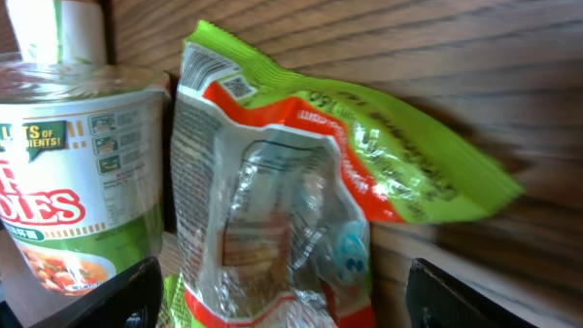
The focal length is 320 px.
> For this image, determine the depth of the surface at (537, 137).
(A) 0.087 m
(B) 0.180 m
(A)
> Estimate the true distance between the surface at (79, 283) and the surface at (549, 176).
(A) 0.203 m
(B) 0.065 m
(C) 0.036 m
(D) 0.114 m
(A)
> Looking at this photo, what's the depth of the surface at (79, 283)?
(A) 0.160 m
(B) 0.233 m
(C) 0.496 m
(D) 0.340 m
(A)
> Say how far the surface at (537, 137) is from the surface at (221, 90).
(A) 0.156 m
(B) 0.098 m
(B)
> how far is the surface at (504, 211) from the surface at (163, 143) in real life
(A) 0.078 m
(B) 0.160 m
(B)
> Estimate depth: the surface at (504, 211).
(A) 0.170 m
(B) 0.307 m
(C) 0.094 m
(C)
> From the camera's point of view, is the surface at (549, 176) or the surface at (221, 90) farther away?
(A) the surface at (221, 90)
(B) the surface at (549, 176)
(A)
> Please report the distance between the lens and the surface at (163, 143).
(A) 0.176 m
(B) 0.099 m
(A)
